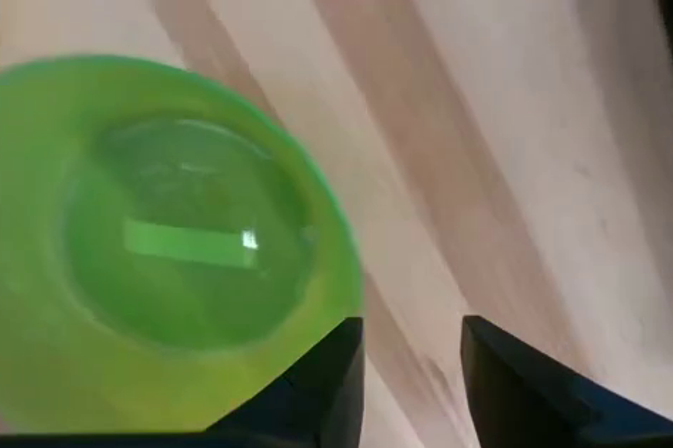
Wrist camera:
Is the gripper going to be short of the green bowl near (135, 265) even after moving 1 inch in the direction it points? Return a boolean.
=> true
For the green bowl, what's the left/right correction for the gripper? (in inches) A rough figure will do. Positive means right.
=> -4
